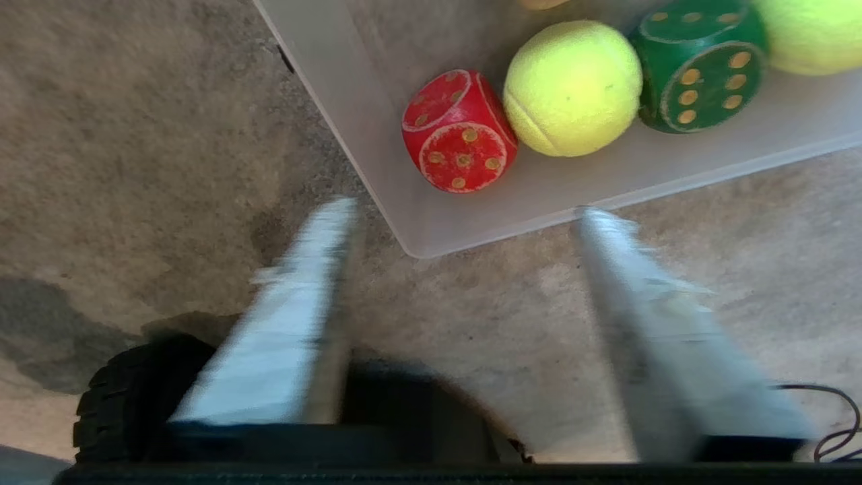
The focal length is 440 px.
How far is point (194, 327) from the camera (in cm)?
42.6
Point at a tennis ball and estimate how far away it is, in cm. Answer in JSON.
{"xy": [573, 78], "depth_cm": 19.9}
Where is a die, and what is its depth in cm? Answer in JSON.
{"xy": [456, 130], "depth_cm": 21.9}
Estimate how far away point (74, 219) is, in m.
0.319
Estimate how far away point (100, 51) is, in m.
0.235
